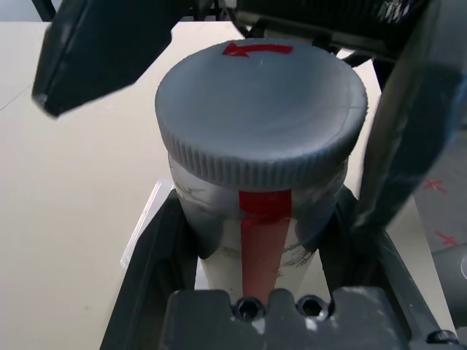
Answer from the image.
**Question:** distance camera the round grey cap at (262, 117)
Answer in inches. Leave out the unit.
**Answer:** 2.6

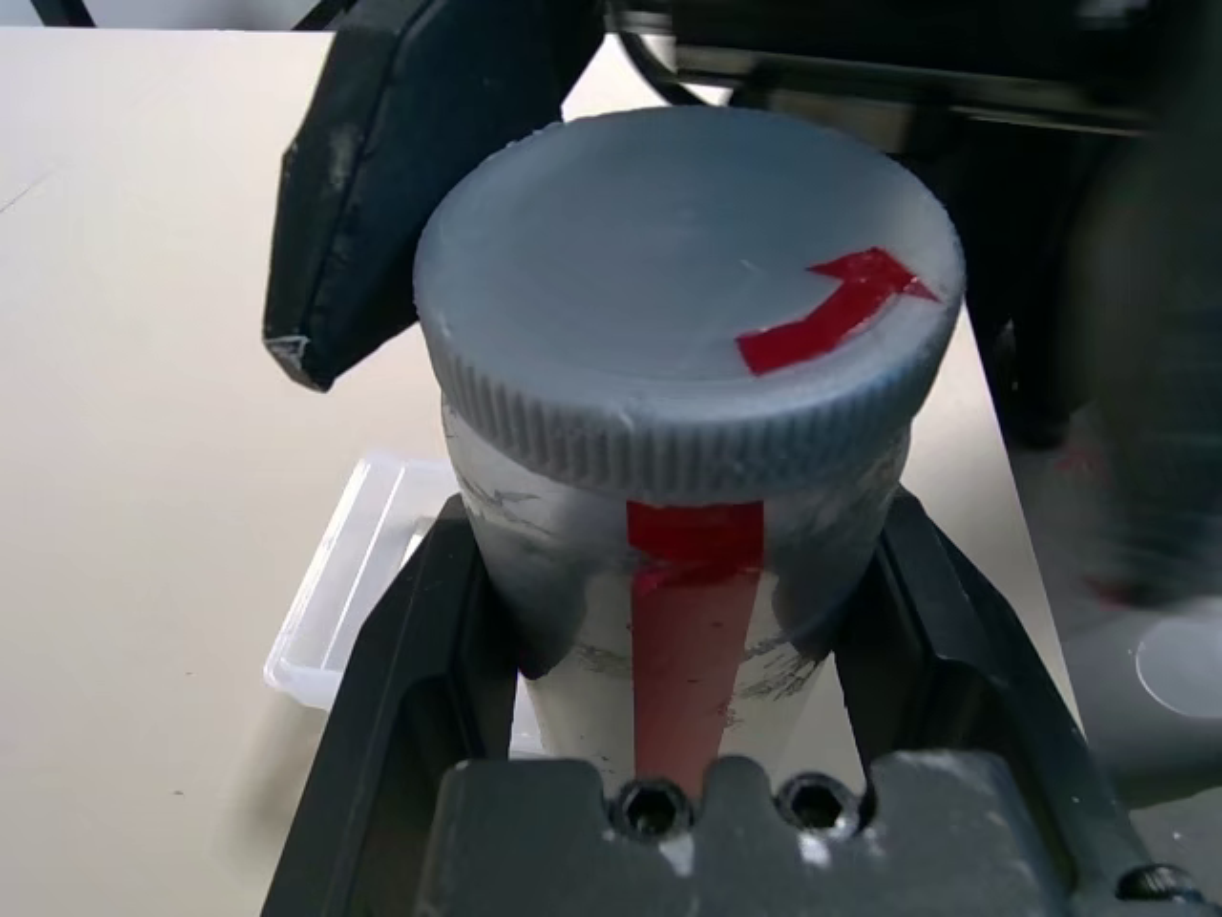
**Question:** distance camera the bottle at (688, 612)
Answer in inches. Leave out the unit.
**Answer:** 3.2

